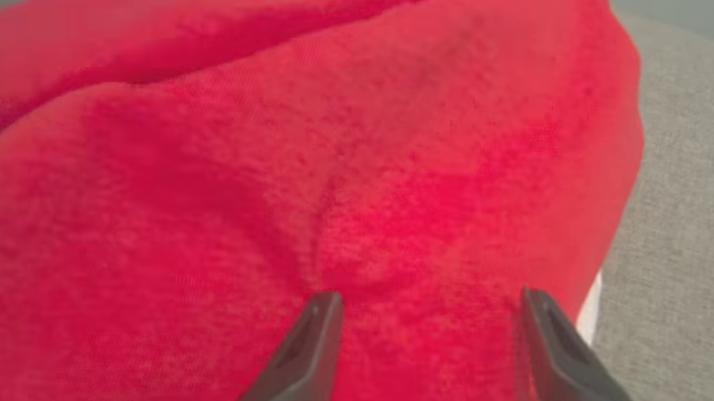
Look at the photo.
Quick one: the point at (707, 96) or the point at (593, 153), which is farther out from the camera? Answer in JSON.
=> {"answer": "point at (707, 96)"}
Please report the distance between the lens and the point at (466, 51). Report lengths in inches. Answer in JSON.
=> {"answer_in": 4.9}
The point at (713, 193) and the point at (490, 3): which of them is farther from the lens? Answer in JSON.
=> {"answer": "point at (713, 193)"}
The point at (445, 10) is how far from the camera? Report lengths in inches. Answer in JSON.
=> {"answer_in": 5.0}
